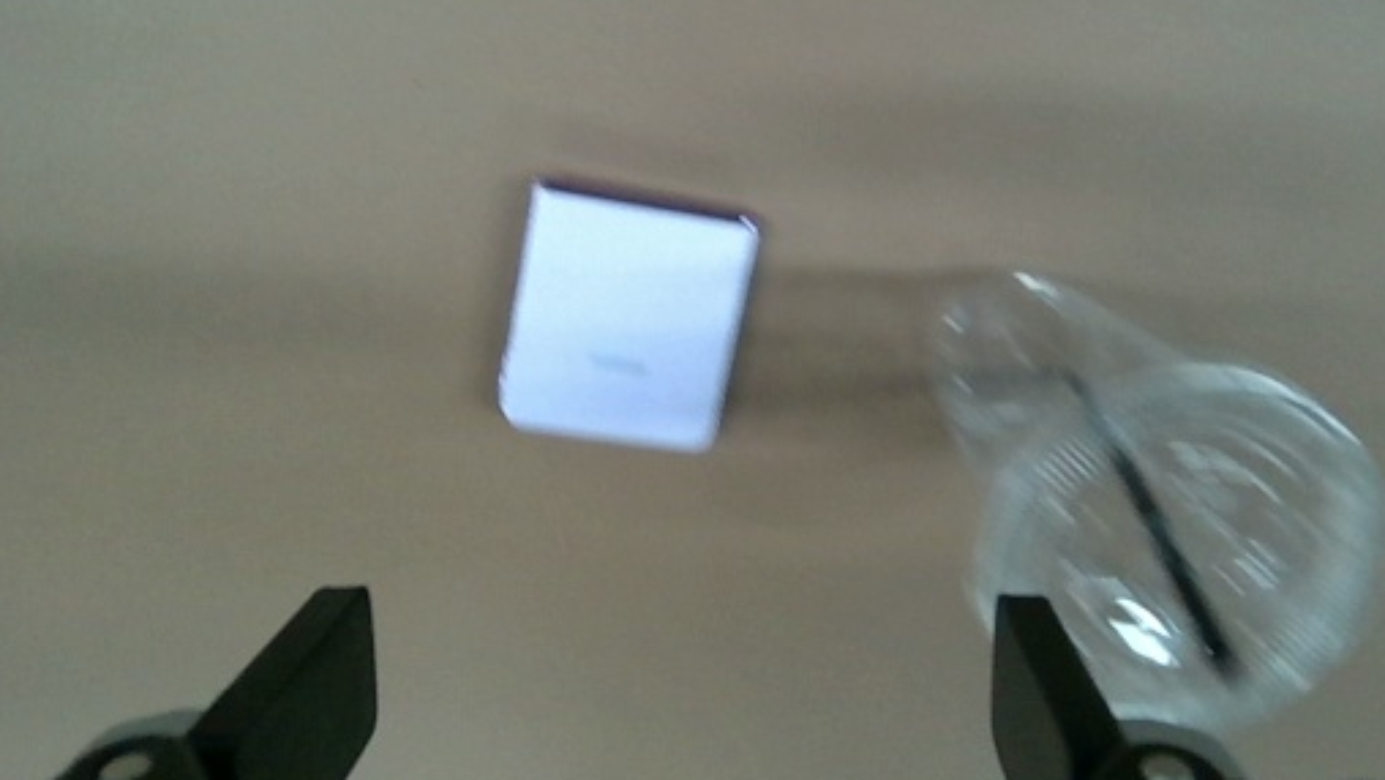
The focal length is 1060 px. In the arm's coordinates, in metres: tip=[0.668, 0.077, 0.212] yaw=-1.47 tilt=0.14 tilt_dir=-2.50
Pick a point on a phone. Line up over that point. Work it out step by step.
Phone: pixel (628, 320)
Going straight down, the gripper lands at: (684, 271)
Offset right in the image ≈ -0.020 m
Offset up in the image ≈ -0.017 m
Image right, in the arm's axes = (cos(yaw), sin(yaw)) = (cos(-1.47), sin(-1.47)) = (0.101, -0.995)
Image up, in the arm's axes = (-sin(yaw), cos(yaw)) = (0.995, 0.101)
Move = offset right × image right + offset up × image up = -0.020 × (0.101, -0.995) + (-0.017) × (0.995, 0.101) = (-0.019, 0.018) m
Target = tip + move = (0.668, 0.077) + (-0.019, 0.018) = (0.649, 0.095) m
Distance to move = √((-0.019)² + 0.018²) = 0.026 m
Already lined up (within 0.02 m)? 0.026 ≥ 0.02, so no
